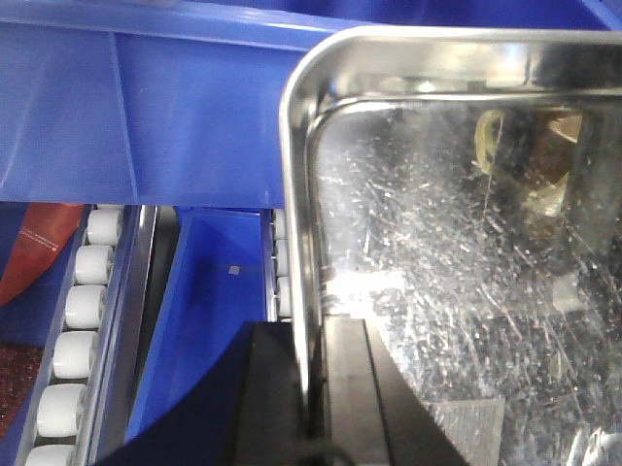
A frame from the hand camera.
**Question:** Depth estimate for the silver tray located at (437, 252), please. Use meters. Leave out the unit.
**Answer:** 0.156

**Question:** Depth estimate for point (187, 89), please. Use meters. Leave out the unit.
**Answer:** 0.283

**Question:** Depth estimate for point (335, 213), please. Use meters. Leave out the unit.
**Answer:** 0.153

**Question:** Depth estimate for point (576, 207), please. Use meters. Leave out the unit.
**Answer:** 0.171

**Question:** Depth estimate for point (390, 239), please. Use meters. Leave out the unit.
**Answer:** 0.155

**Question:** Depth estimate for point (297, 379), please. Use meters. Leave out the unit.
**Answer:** 0.095

